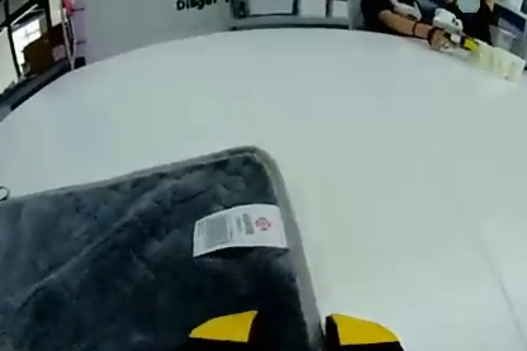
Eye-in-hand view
1. Quick one: depth of the towel @ (108, 257), in inches? A rough figure will do. Write numbers in words.
Five inches
2. Report the longest visible dimension of the white sewn-in label @ (237, 229). In inches, please. A rough figure will do. Write numbers in words.
Two inches
